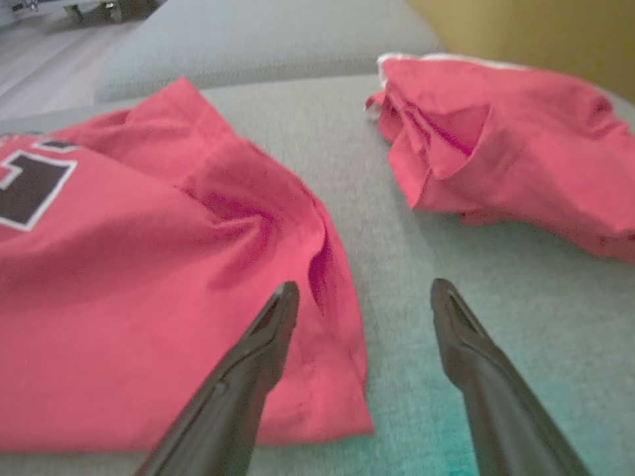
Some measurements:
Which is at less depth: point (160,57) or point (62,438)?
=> point (62,438)
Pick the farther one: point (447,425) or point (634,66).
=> point (634,66)
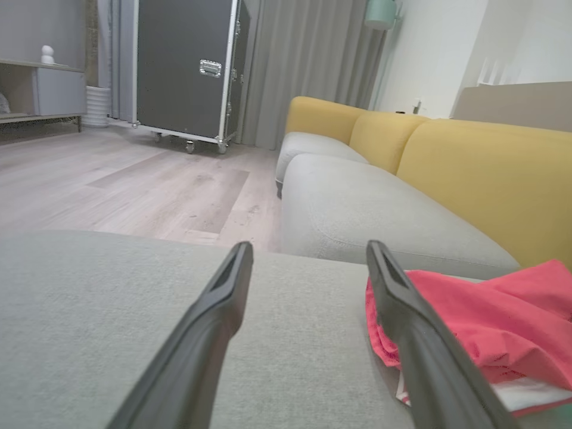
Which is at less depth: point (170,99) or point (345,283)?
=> point (345,283)
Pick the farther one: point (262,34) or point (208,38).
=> point (262,34)
